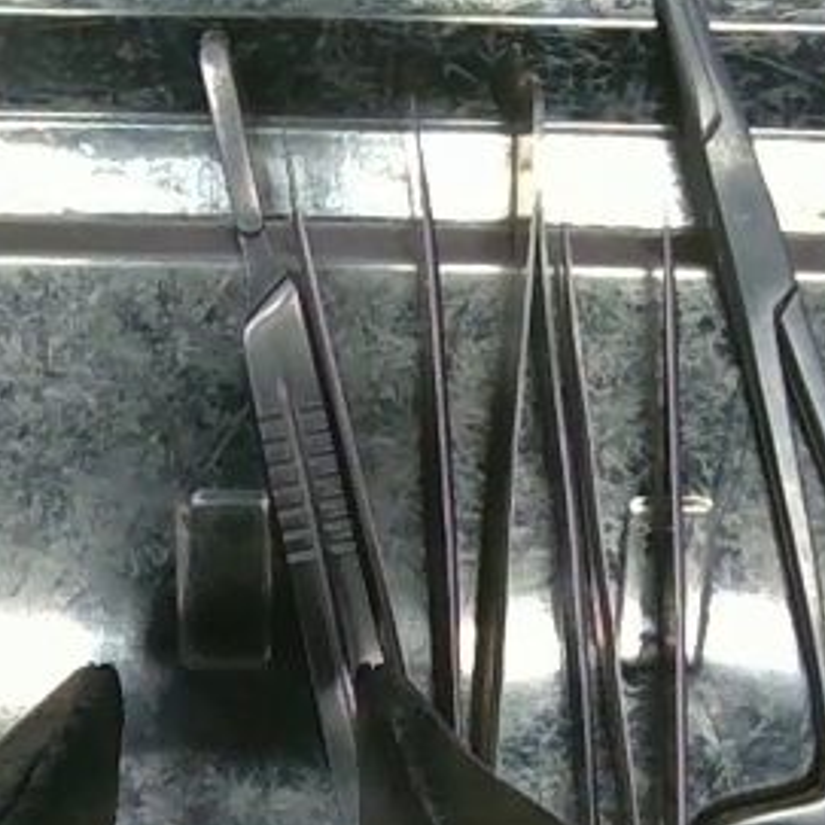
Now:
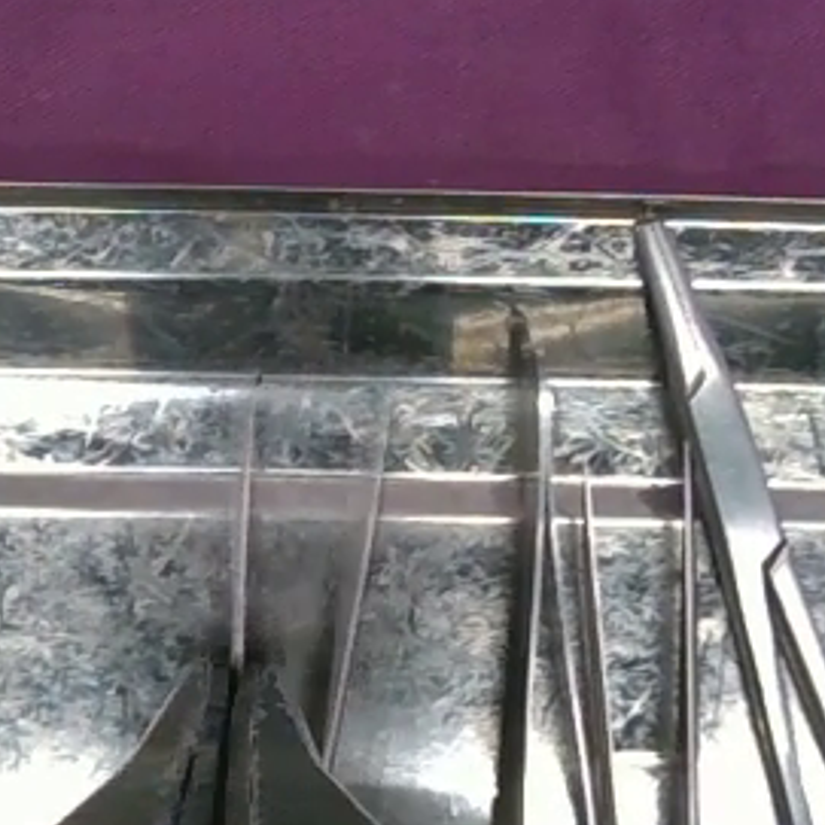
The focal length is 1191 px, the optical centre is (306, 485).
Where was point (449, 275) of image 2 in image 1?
[493, 14]
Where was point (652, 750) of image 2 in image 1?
[679, 496]
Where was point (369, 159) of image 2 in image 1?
out of view
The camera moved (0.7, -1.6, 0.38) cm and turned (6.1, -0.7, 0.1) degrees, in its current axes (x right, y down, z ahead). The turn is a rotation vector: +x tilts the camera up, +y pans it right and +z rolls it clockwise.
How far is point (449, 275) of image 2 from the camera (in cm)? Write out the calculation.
In image 1: (493, 14)
Lens distortion: small
With the camera's turn undone = (493, 14) rotated by (-6.1, 0.7, -0.1) degrees = (500, 154)
Shift in y = 154 - 275 = -121 px
Pixels from centre = 154 - 485 = -331 px
Depth = (focal length * move down - pixels from centre * move ahead) / shift = (1191 * (-1.6) - (-331) * 0.38) / (-121) = (-1905.6 - (-125.78)) / (-121) = -1779.82 / (-121) = 14.7 cm
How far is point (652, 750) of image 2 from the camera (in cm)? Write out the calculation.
In image 1: (679, 496)
Lens distortion: small
With the camera's turn undone = (679, 496) rotated by (-6.1, 0.7, -0.1) degrees = (698, 623)
Shift in y = 623 - 750 = -127 px
Pixels from centre = 623 - 485 = 138 px
Depth = (focal length * move down - pixels from centre * move ahead) / shift = (1191 * (-1.6) - 138 * 0.38) / (-127) = (-1905.6 - 52.44) / (-127) = -1958.04 / (-127) = 15.4 cm
